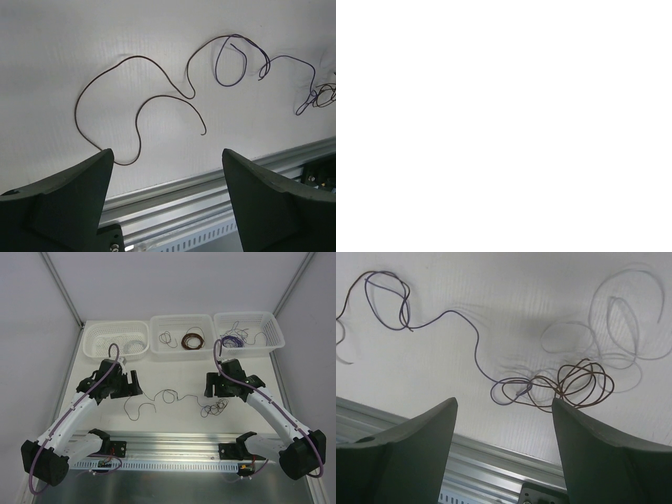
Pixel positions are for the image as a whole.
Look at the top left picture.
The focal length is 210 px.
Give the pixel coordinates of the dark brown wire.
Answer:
(136, 118)

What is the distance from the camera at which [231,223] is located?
42.3cm

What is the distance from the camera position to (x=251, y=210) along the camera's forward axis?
0.095 meters

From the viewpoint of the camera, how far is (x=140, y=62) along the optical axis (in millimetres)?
247

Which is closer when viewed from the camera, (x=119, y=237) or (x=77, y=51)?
(x=77, y=51)

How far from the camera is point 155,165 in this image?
0.307 m

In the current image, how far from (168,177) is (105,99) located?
0.510 feet

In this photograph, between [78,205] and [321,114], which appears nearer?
[78,205]

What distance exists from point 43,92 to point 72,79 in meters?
0.034

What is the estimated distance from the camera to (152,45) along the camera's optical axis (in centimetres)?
24.6

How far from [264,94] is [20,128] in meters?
0.351

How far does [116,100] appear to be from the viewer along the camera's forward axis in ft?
0.832

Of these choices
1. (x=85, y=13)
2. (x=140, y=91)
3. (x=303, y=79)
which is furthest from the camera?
(x=303, y=79)

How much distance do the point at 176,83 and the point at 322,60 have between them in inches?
11.44

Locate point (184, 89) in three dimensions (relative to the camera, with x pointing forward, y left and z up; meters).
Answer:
(0.280, -0.030, 0.058)

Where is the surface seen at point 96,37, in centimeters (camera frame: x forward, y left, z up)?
(22.2, 7.2, 10.3)

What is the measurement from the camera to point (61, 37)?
21.1 cm

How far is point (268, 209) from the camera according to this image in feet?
0.258
